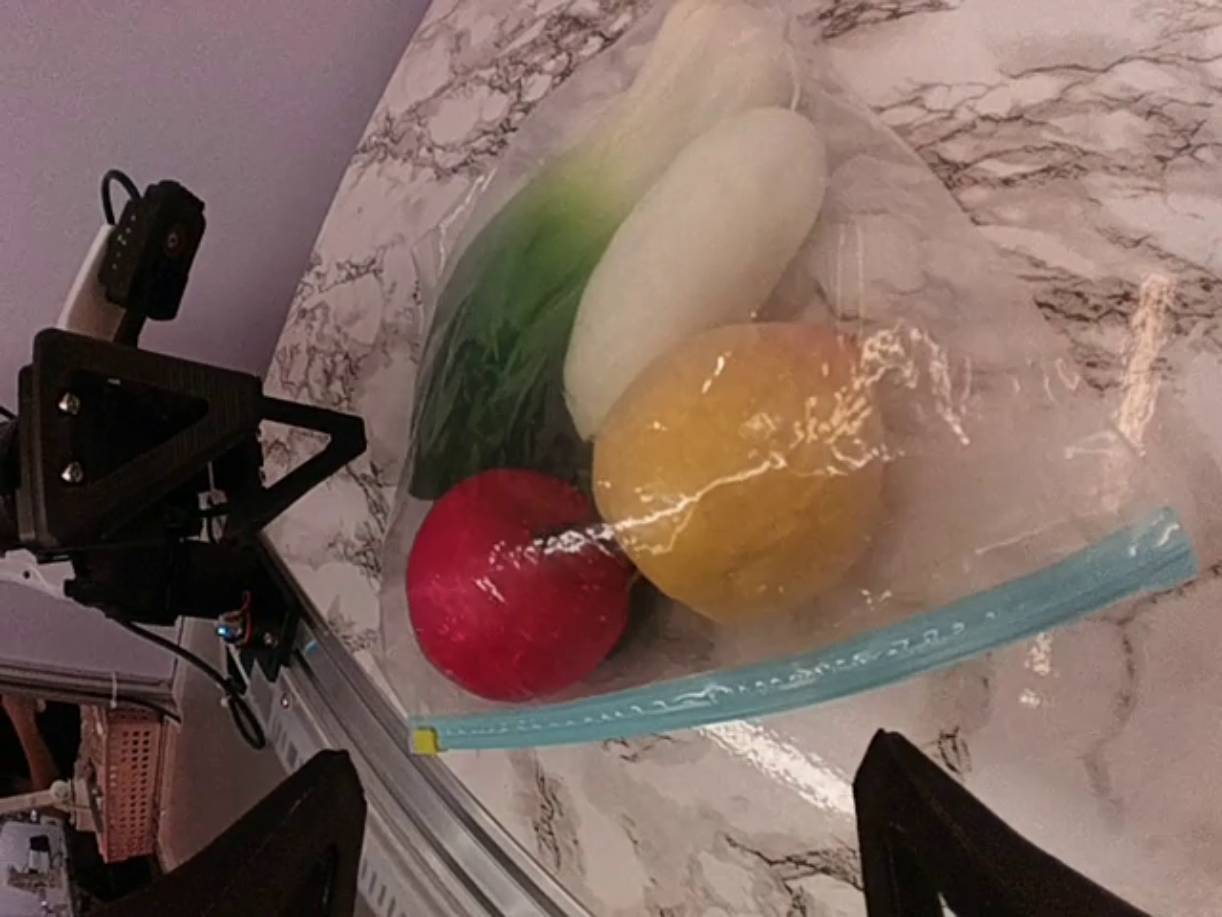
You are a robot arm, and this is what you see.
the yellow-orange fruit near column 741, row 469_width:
7.1cm.
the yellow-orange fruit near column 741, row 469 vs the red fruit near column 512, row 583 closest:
The yellow-orange fruit.
